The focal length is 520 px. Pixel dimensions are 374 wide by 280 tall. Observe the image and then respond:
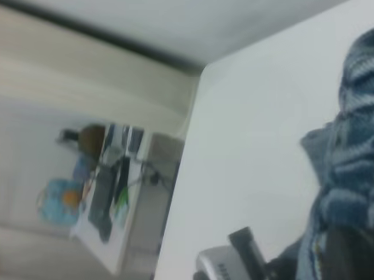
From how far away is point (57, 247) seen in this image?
2733 millimetres

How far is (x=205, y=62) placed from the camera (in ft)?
3.339

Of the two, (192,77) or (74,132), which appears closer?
(192,77)

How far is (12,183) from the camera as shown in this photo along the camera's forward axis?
8.658 ft

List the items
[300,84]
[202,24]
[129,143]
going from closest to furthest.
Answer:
[300,84]
[202,24]
[129,143]

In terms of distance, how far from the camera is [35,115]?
100.84 inches

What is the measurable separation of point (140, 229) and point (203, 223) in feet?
2.939

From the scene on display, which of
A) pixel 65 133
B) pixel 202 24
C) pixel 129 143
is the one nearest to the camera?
pixel 202 24

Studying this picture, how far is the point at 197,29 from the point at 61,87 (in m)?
0.260

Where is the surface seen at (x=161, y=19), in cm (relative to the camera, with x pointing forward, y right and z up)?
(83.5, -4.1, 19.6)

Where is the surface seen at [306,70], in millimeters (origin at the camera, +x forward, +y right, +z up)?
(577, 133, 77)

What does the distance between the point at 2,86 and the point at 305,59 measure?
54.3 centimetres

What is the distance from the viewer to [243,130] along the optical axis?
0.694 meters

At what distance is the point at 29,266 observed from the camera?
2707 millimetres

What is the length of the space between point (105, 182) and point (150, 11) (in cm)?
118.7

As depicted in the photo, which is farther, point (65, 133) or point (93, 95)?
point (65, 133)

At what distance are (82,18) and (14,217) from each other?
6.474 feet

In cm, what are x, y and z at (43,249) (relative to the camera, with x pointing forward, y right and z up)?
(271.6, -74.5, -56.8)

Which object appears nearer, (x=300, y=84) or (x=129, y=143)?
(x=300, y=84)

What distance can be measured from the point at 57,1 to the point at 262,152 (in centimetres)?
45.6

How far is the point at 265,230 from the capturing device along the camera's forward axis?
588 millimetres

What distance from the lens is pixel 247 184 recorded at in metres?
0.650

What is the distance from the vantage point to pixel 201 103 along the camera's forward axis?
34.57 inches
